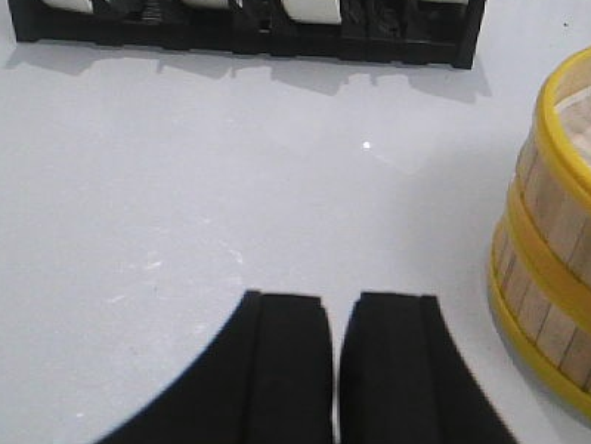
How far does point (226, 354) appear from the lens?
0.097 meters

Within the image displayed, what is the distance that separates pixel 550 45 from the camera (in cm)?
69.2

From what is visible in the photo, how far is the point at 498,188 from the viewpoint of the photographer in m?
0.524

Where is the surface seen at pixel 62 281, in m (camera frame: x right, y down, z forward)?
(-0.136, 0.035, 0.439)

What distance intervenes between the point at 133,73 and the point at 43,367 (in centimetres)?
29.8

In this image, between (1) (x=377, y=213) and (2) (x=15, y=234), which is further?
(1) (x=377, y=213)

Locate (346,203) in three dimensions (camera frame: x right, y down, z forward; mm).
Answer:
(36, -13, 505)

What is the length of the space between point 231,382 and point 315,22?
23.01 inches

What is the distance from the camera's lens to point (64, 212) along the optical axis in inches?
19.04

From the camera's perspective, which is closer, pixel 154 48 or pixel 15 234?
pixel 15 234

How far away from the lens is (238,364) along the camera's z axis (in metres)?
0.094

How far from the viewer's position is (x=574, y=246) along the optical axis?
0.346 m

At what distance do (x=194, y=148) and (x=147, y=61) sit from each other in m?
0.134

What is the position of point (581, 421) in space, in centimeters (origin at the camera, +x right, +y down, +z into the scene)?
(15.1, 10.5, 38.4)

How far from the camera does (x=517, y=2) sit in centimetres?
75.7

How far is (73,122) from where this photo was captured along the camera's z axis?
56.0 cm

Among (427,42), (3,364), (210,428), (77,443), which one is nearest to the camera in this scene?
(210,428)

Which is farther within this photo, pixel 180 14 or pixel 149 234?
pixel 180 14

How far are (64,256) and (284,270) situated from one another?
0.439 ft

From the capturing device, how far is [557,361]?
0.384 m

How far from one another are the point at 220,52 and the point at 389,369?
0.585 m

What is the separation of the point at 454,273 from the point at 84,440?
0.234 metres

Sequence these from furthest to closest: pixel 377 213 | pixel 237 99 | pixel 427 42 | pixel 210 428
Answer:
pixel 427 42 > pixel 237 99 > pixel 377 213 > pixel 210 428
